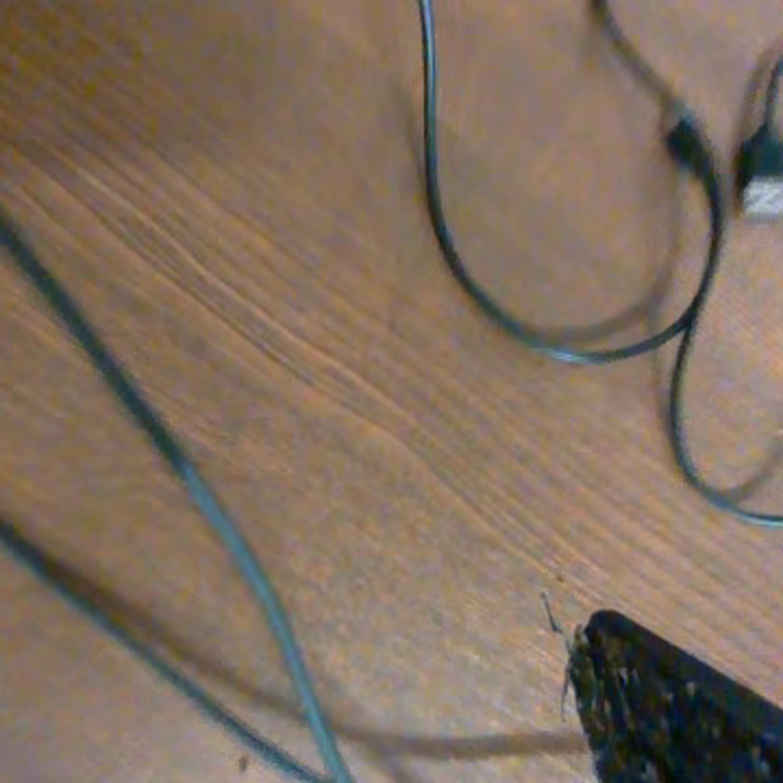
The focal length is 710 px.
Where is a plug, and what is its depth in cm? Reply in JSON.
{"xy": [762, 159], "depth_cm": 25.1}
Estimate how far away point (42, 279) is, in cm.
19.4
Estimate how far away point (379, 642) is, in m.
0.202
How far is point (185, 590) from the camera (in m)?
0.192
